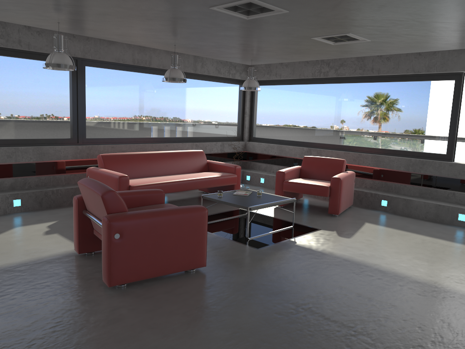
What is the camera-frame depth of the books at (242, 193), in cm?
615.3
